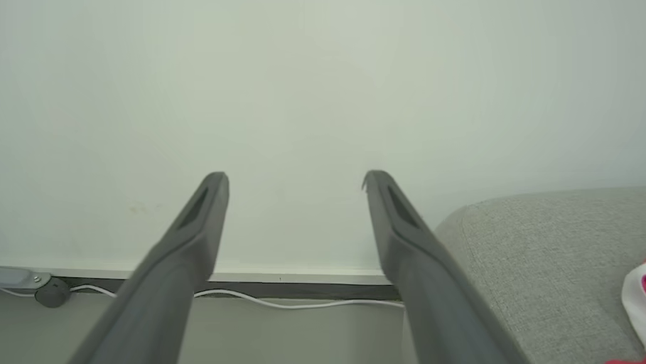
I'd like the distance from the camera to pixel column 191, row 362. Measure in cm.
about 54.0 centimeters

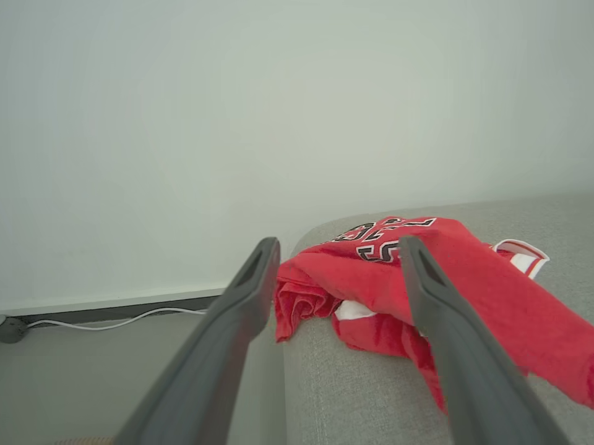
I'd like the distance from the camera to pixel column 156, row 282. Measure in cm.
about 69.7 centimeters

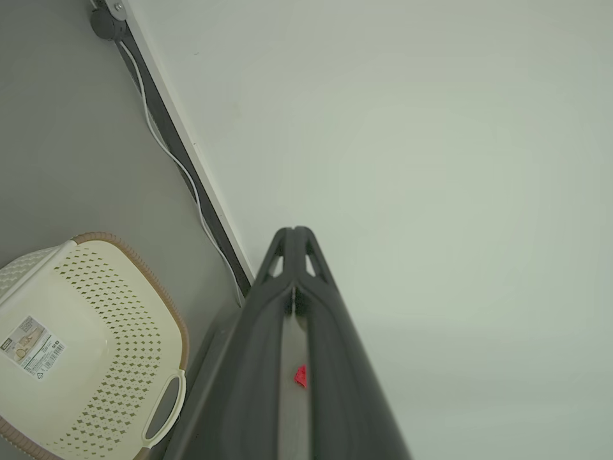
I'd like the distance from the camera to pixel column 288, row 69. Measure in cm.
about 54.0 centimeters

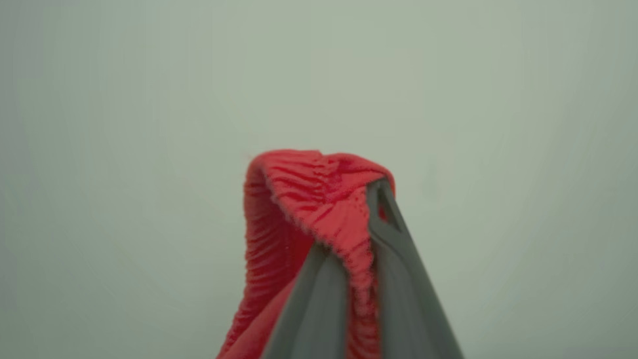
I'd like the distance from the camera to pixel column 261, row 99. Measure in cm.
about 42.4 centimeters

